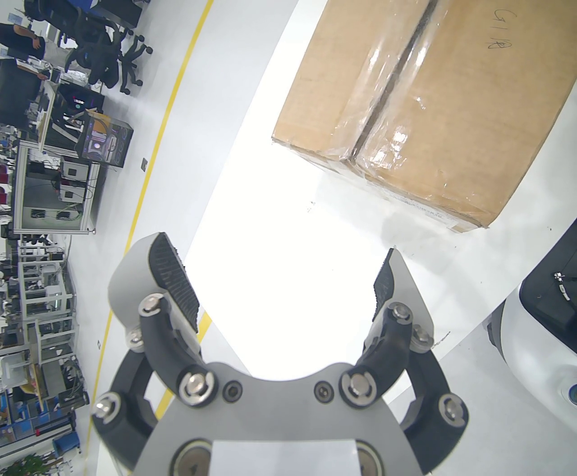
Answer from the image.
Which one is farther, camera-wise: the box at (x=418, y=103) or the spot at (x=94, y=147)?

the spot at (x=94, y=147)

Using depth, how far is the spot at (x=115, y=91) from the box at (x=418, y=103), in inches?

about 150.8 inches

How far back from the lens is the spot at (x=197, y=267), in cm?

about 63.5 centimetres

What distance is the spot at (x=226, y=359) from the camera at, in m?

about 1.423 metres

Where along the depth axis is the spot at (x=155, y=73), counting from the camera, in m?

about 2.036 metres

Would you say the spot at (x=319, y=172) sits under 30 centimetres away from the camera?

no

